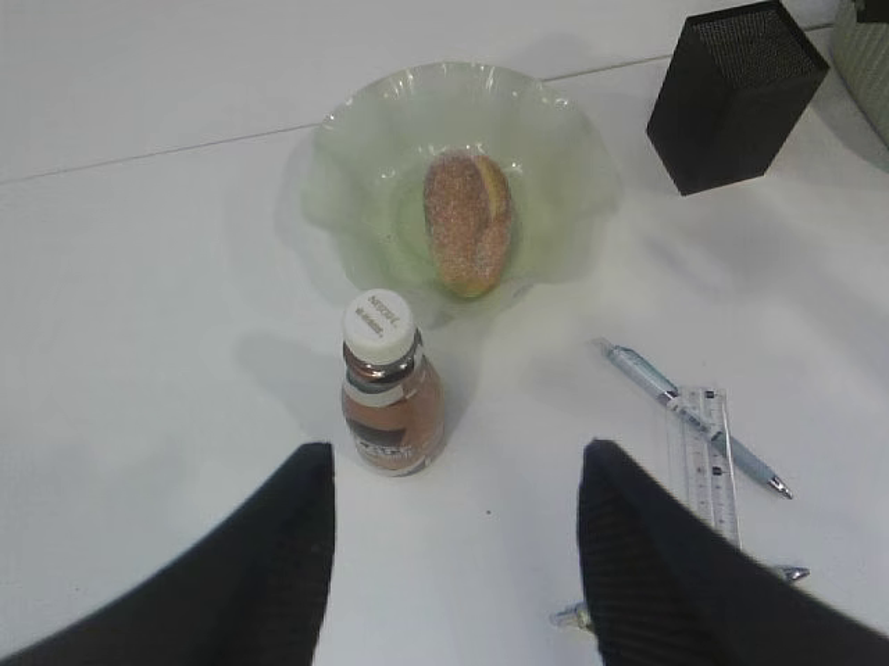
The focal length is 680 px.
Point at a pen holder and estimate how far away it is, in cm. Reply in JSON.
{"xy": [745, 72], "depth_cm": 44.9}
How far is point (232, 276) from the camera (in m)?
0.50
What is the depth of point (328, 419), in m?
0.45
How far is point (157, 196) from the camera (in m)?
0.54
